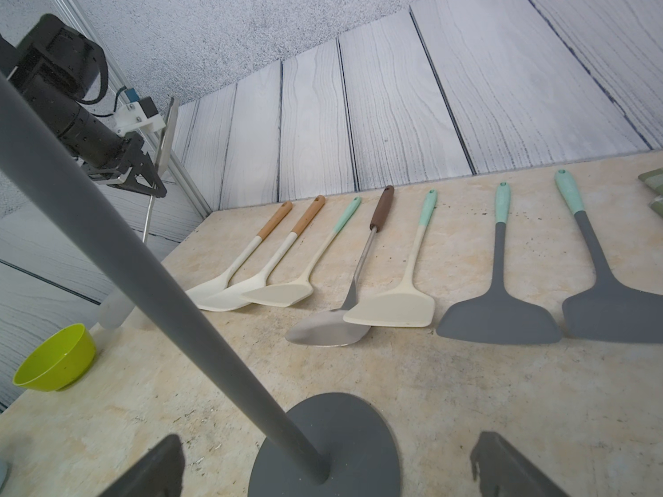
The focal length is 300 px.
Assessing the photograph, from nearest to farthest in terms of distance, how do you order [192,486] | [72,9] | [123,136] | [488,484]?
[488,484] < [192,486] < [123,136] < [72,9]

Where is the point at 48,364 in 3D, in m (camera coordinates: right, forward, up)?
(-0.478, 0.494, -0.184)

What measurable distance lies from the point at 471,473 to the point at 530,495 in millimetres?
184

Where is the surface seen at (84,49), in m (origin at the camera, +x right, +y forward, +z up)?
(-0.320, 0.406, 0.239)

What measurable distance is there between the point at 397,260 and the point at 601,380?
0.23 meters

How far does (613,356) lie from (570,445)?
0.08 m

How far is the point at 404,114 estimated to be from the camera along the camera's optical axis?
1.752 feet

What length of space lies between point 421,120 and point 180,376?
527mm

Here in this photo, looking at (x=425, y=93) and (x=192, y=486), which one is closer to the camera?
(x=192, y=486)

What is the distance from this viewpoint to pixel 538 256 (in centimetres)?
32.6

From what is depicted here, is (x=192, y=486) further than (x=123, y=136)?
No

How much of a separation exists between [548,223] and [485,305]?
0.485 ft

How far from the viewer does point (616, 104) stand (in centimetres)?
40.4

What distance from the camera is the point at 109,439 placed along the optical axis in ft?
1.16

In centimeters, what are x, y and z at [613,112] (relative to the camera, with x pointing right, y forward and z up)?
(37.7, 40.9, 16.8)

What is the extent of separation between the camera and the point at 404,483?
0.714 ft

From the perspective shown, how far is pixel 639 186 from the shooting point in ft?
1.14

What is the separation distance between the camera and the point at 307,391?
30.6 cm

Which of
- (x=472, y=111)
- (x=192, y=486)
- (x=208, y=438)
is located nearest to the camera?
(x=192, y=486)

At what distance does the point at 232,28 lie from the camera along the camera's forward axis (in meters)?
0.60

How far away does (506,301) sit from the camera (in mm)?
288

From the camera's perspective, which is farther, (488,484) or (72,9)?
(72,9)

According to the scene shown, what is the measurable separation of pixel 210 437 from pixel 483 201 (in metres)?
0.45
